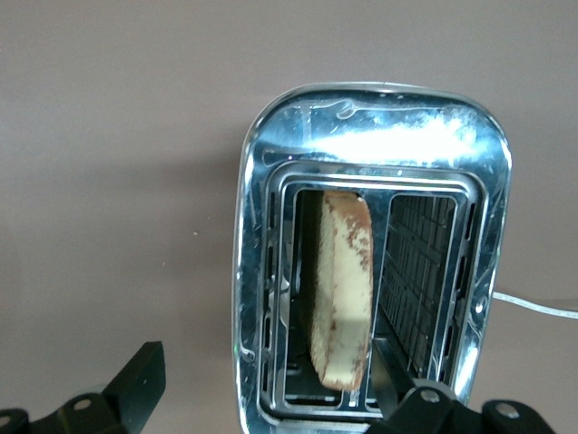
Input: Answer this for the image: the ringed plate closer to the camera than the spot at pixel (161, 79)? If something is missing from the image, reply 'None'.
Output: None
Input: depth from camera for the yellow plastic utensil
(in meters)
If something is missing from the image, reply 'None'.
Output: None
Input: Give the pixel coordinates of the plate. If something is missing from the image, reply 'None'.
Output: None
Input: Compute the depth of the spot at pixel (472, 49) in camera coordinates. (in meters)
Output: 0.343
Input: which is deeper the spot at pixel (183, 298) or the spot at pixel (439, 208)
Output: spot at pixel (183, 298)
